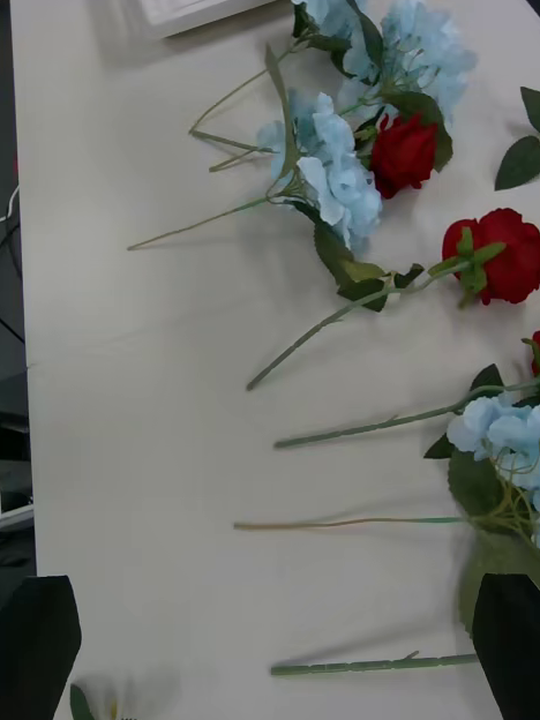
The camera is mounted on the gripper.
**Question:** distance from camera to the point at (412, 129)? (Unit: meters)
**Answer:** 0.452 m

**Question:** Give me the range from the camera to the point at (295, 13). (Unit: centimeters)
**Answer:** 59.5 cm

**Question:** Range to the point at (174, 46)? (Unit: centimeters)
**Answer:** 66.6 cm

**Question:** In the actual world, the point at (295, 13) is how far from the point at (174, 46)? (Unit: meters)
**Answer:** 0.189 m

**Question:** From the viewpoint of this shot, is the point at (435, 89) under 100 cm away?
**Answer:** yes

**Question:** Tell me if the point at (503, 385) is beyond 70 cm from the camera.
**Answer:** no

